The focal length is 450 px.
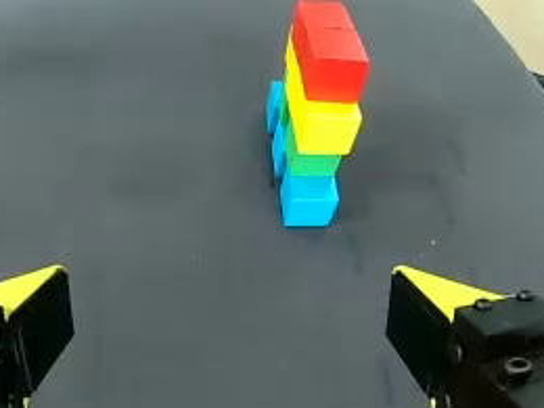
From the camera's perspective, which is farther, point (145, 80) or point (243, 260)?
point (145, 80)

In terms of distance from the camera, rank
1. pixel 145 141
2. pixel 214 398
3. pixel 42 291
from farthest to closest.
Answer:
pixel 145 141, pixel 214 398, pixel 42 291

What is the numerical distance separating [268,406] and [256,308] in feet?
0.197

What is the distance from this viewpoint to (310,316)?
0.258 metres

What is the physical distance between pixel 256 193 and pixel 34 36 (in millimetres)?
280

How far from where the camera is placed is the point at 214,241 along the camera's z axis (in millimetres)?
279

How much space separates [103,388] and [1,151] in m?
0.193

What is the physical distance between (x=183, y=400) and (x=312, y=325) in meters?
0.086

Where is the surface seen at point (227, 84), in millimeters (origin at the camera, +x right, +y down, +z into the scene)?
(-38, -102, 368)

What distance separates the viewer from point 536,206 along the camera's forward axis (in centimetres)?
33.6

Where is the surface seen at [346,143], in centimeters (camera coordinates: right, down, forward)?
(4.2, -3.4, 24.7)

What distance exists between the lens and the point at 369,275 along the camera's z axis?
28.0 cm

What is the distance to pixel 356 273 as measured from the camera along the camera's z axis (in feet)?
0.917

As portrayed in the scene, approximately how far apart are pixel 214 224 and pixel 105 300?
85 millimetres

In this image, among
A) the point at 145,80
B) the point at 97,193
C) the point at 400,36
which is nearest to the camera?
the point at 97,193

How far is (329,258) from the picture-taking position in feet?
0.931

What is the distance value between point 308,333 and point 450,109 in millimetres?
263

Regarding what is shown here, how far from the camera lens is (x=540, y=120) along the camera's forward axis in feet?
1.346

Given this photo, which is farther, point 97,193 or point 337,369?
point 97,193

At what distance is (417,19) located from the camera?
491 mm

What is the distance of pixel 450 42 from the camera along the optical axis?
18.58 inches

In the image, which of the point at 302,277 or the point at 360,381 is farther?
the point at 302,277

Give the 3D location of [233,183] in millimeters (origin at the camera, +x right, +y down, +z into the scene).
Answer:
(-27, -14, 307)
